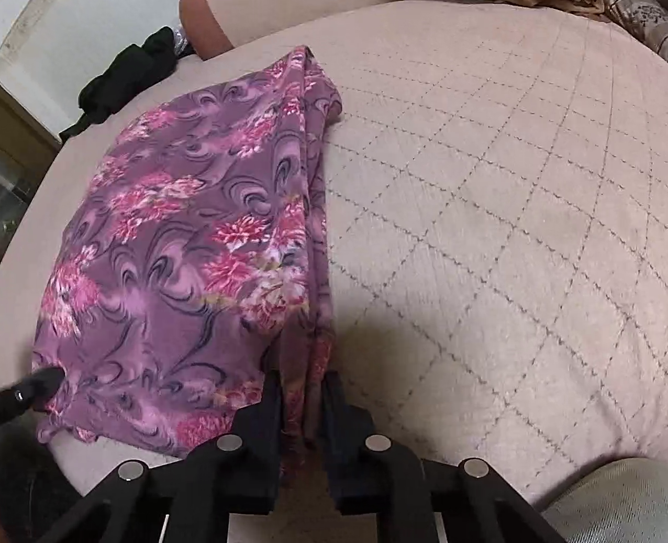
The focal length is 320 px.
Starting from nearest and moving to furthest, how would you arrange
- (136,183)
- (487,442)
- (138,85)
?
(487,442) → (136,183) → (138,85)

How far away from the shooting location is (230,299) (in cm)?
14.3

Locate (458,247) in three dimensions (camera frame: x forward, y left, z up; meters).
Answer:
(0.167, -0.068, 0.014)

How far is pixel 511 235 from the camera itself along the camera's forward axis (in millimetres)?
161

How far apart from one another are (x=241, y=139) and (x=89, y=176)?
16.81 inches

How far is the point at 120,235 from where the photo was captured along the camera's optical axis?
175mm

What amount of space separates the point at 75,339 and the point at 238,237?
13.5cm

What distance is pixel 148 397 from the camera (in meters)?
0.134

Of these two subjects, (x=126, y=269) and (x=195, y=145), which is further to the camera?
(x=195, y=145)

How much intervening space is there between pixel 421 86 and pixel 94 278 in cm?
31.3

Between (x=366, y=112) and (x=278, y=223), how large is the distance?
16.3cm

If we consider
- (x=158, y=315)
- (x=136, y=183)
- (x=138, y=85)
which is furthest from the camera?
(x=138, y=85)

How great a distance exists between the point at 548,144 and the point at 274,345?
0.751 feet

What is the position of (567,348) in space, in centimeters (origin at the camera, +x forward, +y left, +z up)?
(12.3, -11.4, -3.5)

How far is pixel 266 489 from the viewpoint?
0.202 feet

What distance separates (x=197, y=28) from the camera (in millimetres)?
492

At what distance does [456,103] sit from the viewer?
23.4 cm

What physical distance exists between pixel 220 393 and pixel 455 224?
15.1cm

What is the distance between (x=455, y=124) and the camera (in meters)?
0.221

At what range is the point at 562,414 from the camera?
4.40 inches

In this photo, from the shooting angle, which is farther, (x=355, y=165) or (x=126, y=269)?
(x=355, y=165)

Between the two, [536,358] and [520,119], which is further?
[520,119]

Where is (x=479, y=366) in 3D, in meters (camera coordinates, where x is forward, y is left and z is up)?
(0.134, -0.068, -0.042)
